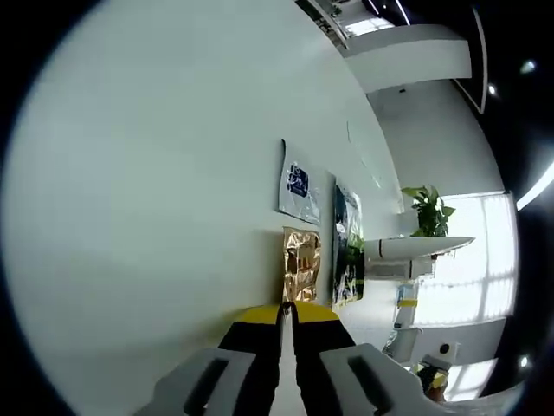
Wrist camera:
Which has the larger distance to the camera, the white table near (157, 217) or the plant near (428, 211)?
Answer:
The plant lies farther out.
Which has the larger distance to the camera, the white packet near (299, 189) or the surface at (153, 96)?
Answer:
The white packet near (299, 189) lies farther out.
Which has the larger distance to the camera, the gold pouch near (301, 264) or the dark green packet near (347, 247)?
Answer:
The dark green packet lies farther out.
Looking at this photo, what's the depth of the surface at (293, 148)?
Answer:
15.5 centimetres from the camera.
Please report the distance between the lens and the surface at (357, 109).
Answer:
42.6 centimetres or so.
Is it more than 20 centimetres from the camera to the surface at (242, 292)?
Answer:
no
